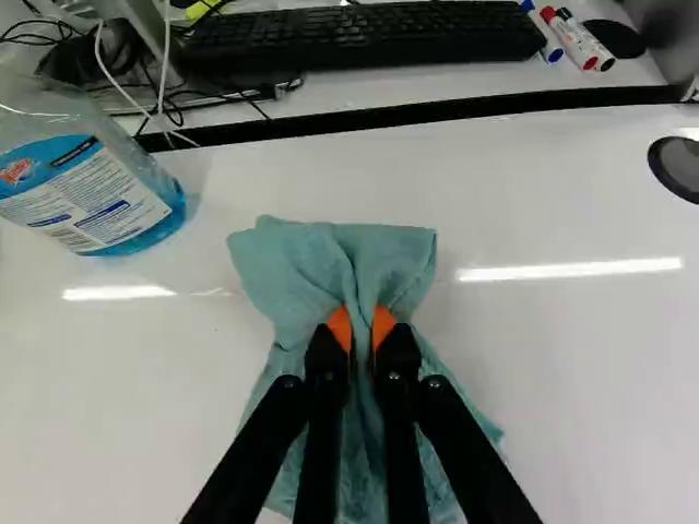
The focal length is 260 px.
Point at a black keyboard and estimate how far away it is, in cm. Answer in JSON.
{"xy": [401, 33], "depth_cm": 30.5}
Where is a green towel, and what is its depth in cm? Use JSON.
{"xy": [301, 270], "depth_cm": 17.6}
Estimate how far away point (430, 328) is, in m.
0.208
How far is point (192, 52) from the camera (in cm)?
31.0
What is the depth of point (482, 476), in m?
0.086
